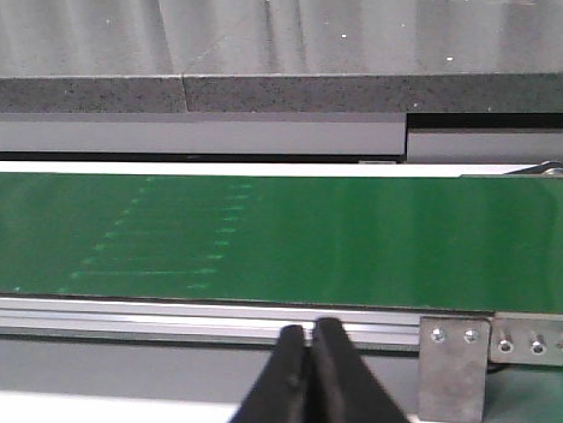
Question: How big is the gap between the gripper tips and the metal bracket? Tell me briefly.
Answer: Estimated at 18.1 cm.

